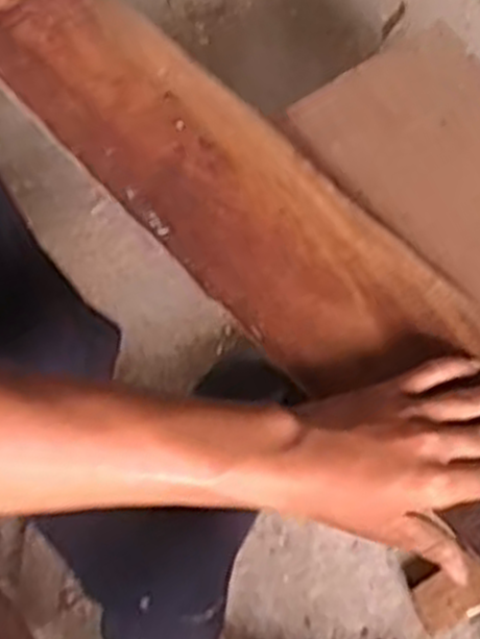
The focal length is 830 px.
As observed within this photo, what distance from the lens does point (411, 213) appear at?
1.986 feet

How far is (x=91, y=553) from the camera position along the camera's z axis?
25.68 inches

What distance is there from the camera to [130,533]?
2.144 ft

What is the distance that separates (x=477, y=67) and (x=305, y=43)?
308mm

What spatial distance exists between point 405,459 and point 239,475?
92mm

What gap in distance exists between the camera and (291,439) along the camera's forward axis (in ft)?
1.618

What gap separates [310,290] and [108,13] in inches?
10.86

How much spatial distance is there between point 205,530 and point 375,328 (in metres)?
0.208

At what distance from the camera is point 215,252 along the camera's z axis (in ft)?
1.876

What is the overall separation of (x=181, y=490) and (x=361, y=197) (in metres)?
0.247

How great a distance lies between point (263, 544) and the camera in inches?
29.82

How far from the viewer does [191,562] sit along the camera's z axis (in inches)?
26.09

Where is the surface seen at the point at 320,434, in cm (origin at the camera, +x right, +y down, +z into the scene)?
(4.8, 6.3, 49.5)

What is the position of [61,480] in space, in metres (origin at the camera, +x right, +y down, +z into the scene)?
(-0.084, 0.074, 0.450)

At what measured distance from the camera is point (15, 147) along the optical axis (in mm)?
871

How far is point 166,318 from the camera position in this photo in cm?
81.6

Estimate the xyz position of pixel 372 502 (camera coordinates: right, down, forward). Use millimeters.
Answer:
(76, 101, 494)
